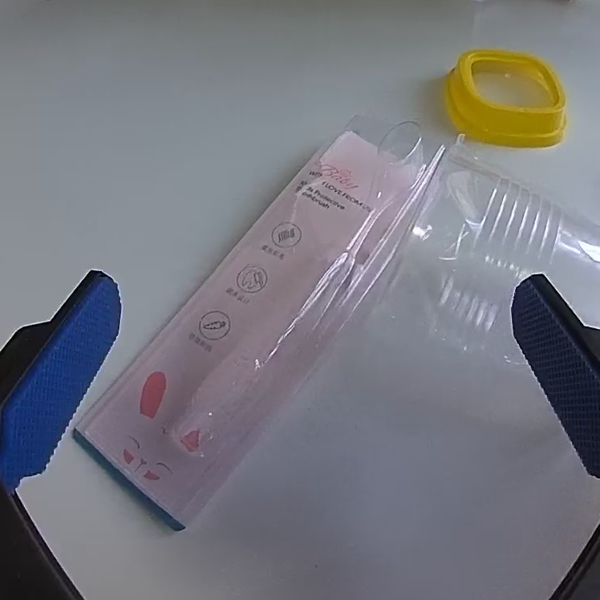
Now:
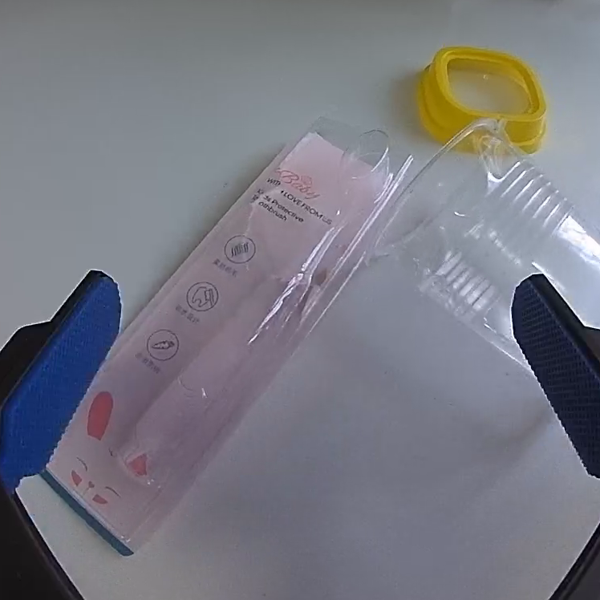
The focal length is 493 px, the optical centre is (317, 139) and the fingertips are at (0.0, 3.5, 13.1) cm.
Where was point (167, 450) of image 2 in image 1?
[219, 424]
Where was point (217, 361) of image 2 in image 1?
[268, 337]
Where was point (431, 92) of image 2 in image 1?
[457, 91]
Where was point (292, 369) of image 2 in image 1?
[339, 343]
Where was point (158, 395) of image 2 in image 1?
[209, 372]
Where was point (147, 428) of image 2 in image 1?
[200, 404]
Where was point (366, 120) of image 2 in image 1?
[399, 116]
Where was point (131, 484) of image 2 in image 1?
[184, 459]
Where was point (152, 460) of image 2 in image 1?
[205, 435]
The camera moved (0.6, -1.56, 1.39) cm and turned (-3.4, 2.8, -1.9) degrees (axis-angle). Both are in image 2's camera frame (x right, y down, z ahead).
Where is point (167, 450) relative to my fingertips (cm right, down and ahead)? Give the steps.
Match in image 1: (219, 424)
Lens distortion: too large to triangulate
Depth ~ 12.4 cm
Right of the camera ~ -4.6 cm
Down from the camera ~ 9.5 cm
Offset = (right, down, depth) - fingertips = (-4.6, 9.5, 12.4) - (0.0, 3.5, 13.1) = (-4.6, 6.0, -0.7) cm
Between the fingers? no
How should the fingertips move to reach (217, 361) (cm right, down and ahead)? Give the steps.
Match in image 1: (268, 337)
Lens distortion: too large to triangulate
Depth ~ 15.5 cm
Right of the camera ~ -3.4 cm
Down from the camera ~ 7.6 cm
Offset = (right, down, depth) - fingertips = (-3.4, 7.6, 15.5) - (0.0, 3.5, 13.1) = (-3.4, 4.1, 2.4) cm
Between the fingers? no
